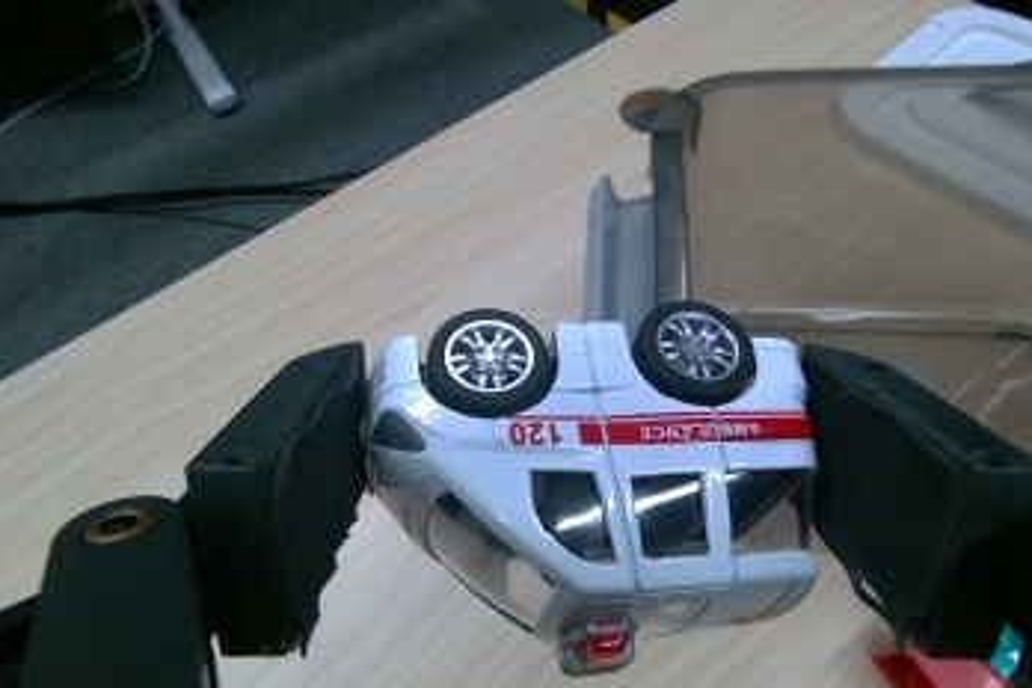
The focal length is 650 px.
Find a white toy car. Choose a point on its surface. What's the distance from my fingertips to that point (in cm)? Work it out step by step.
Where the fingertips would meet: at (582, 399), depth ~ 11.4 cm
White toy car: at (585, 464), depth ~ 8.5 cm
Ahead = object depth - fingertip depth = 8.5 - 11.4 = -2.9 cm
Right of the fingertips ~ -0.2 cm
Down from the fingertips ~ 0.7 cm
Total distance = sqrt(ahead**2 + right**2 + down**2) = sqrt((-2.9)**2 + (-0.2)**2 + 0.7**2) = 3.0 cm
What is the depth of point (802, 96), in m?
0.240
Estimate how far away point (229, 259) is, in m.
0.397
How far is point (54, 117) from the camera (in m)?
1.586
